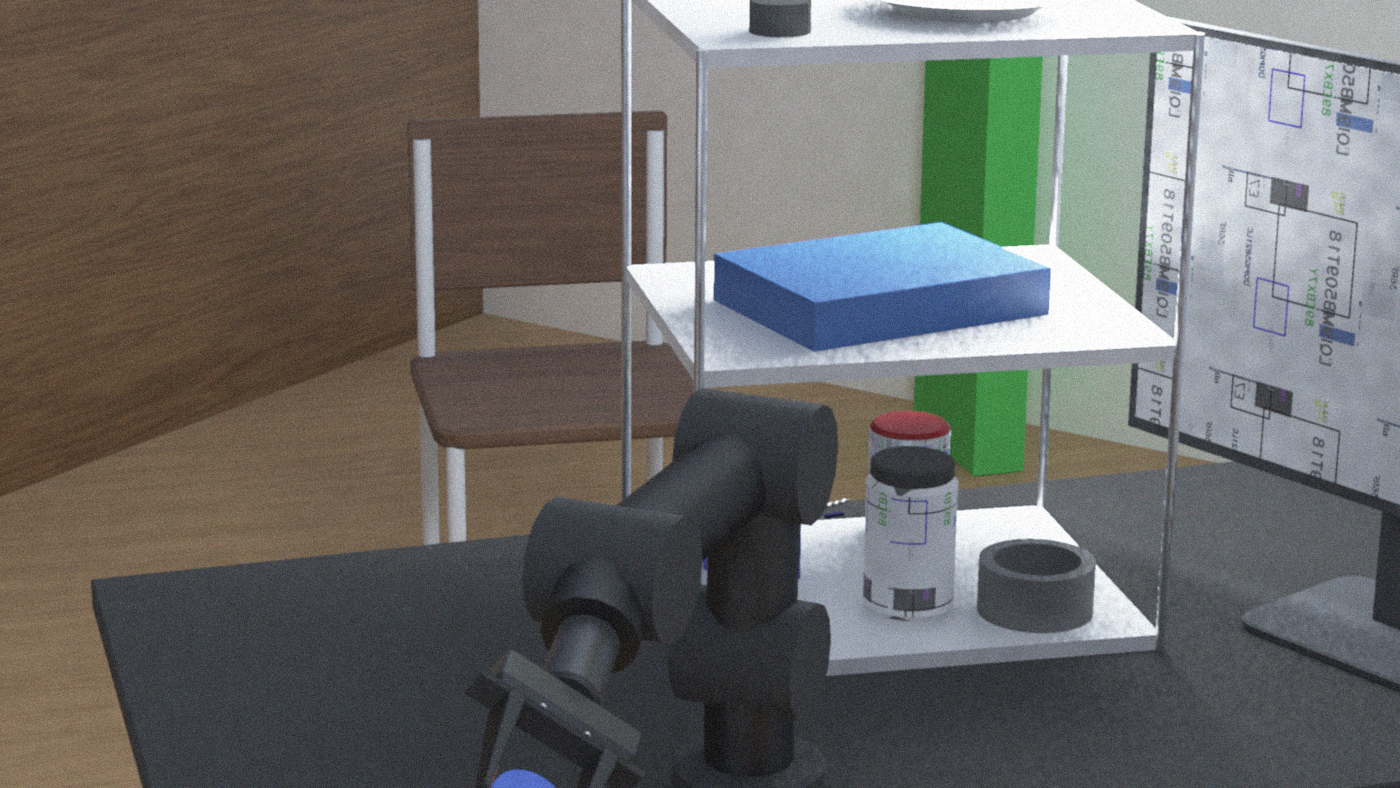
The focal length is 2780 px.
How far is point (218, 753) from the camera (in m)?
2.163
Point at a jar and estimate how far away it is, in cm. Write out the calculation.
Location: (910, 533)
Edges: (907, 620), (913, 446)
Span in the image = sqrt((913 - 907)^2 + (620 - 446)^2) = 174 px
True span ≈ 14.9 cm
Distance = focal length * true span / span in the image = 2780 * 14.9 / 174 = 238.1 cm
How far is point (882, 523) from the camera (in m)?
2.367
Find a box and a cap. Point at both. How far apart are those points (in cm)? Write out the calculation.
Box: at (880, 286), depth ≈ 229.1 cm
Cap: at (780, 18), depth ≈ 217.1 cm
Difference in the image plane ≈ 22.2 cm
Depth difference = 229.1 - 217.1 = 12.0 cm
Distance = sqrt(difference in the image plane^2 + depth difference^2) = sqrt(22.2^2 + 12.0^2) = 25.2 cm
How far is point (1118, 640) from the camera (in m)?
2.360
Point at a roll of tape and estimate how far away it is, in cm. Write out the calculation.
Location: (1036, 585)
Edges: (978, 583), (1094, 588)
Span in the image = sqrt((1094 - 978)^2 + (588 - 583)^2) = 116 px
True span ≈ 9.8 cm
Distance = focal length * true span / span in the image = 2780 * 9.8 / 116 = 234.9 cm
